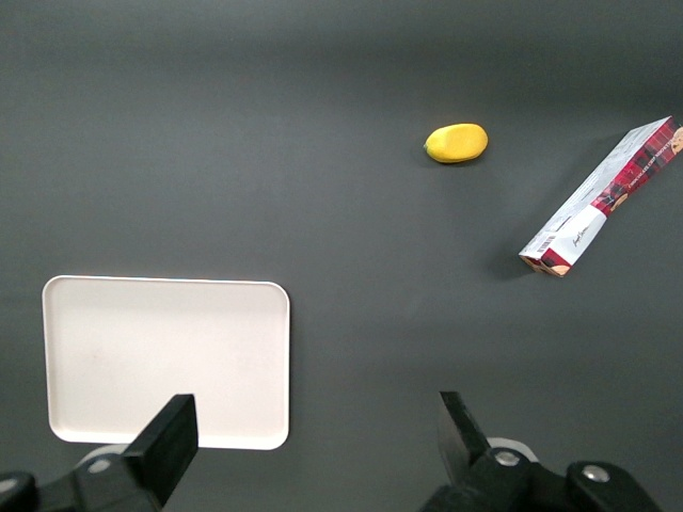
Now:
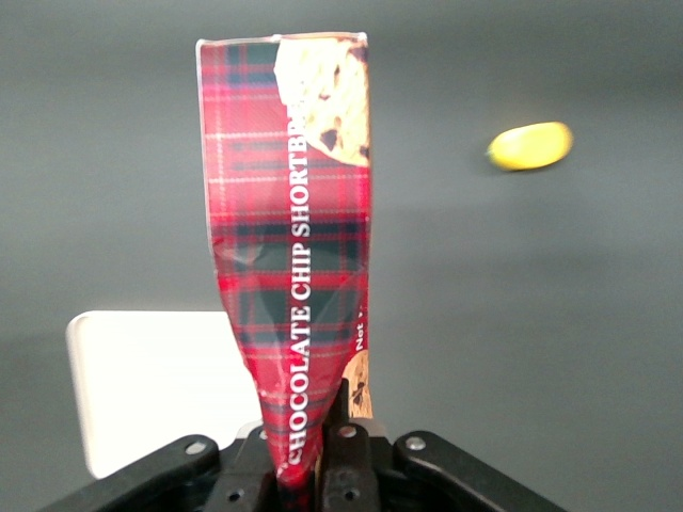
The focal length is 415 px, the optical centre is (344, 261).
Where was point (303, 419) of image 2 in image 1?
moved
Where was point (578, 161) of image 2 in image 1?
[495, 157]
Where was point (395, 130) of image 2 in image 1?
[348, 124]
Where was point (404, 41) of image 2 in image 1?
[358, 53]
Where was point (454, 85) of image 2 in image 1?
[397, 91]
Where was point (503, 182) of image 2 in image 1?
[436, 172]
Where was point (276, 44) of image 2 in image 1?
moved
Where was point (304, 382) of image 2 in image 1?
moved
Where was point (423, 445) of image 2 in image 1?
on the gripper
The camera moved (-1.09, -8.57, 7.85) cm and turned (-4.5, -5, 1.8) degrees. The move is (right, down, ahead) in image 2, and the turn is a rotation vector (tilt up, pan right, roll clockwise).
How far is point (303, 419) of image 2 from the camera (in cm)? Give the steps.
In image 1: it moved, so can't triangulate
Estimated depth ≈ 8.9 cm
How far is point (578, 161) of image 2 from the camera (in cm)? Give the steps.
In image 1: (495, 157)
Lens distortion: small
Corrected for the turn = (495, 157) rotated by (4.5, 5, -1.8) degrees = (538, 111)
Disparity in y = 111 - 161 = -50 px
Pixels from centre = 111 - 261 = -150 px
Depth = (focal length × move down - pixels from centre × move ahead) / disparity = (415 × (-8.57) - (-150) × 7.85) / (-50) = (-3556.55 - (-1177.5)) / (-50) = -2379.05 / (-50) = 47.6 cm
